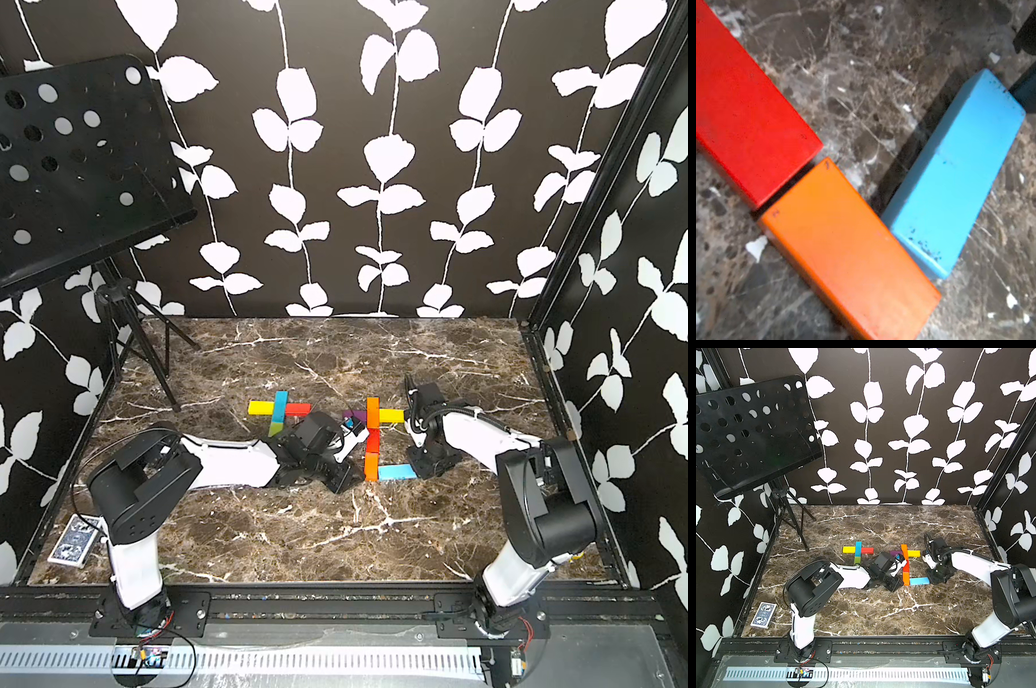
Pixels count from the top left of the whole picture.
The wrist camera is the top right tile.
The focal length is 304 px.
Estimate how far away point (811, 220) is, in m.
0.09
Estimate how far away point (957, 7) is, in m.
0.16
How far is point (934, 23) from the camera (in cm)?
14.9
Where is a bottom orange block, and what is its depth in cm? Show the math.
Location: (844, 255)
Endpoints: (790, 188), (918, 335)
Size in the image = sqrt((918 - 790)^2 + (335 - 188)^2) = 195 px
Physical size ≈ 6.1 cm
Distance = focal length * physical size / size in the image = 304 * 6.1 / 195 = 9.5 cm
